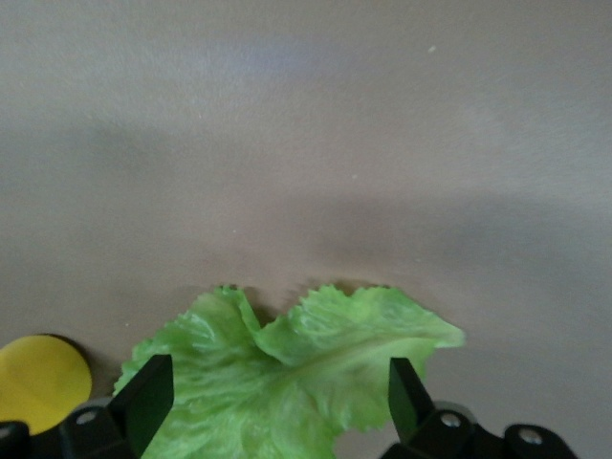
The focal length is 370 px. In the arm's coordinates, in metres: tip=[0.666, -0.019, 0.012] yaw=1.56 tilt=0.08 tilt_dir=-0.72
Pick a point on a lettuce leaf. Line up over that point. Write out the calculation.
Lettuce leaf: pixel (273, 391)
Where the gripper would land: (285, 360)
Offset right in the picture ≈ -0.006 m
Offset up in the picture ≈ -0.014 m
Picture right, in the arm's axes = (cos(yaw), sin(yaw)) = (cos(1.56), sin(1.56)) = (0.011, 1.000)
Picture up, in the arm's axes = (-sin(yaw), cos(yaw)) = (-1.000, 0.011)
Move = offset right × picture right + offset up × picture up = -0.006 × (0.011, 1.000) + (-0.014) × (-1.000, 0.011) = (0.014, -0.006) m
Target = tip + move = (0.666, -0.019) + (0.014, -0.006) = (0.680, -0.025) m
Distance to move = √(0.014² + (-0.006)²) = 0.015 m
Lined up already (within 0.02 m)? 0.015 < 0.02, so yes
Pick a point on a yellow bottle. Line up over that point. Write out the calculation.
Yellow bottle: pixel (45, 377)
Where the gripper would land: (285, 360)
Offset right in the picture ≈ -0.105 m
Offset up in the picture ≈ -0.002 m
Picture right, in the arm's axes = (cos(yaw), sin(yaw)) = (cos(1.56), sin(1.56)) = (0.011, 1.000)
Picture up, in the arm's axes = (-sin(yaw), cos(yaw)) = (-1.000, 0.011)
Move = offset right × picture right + offset up × picture up = -0.105 × (0.011, 1.000) + (-0.002) × (-1.000, 0.011) = (0.001, -0.105) m
Target = tip + move = (0.666, -0.019) + (0.001, -0.105) = (0.667, -0.124) m
Distance to move = √(0.001² + (-0.105)²) = 0.105 m
Lined up already (within 0.02 m)? 0.105 ≥ 0.02, so no
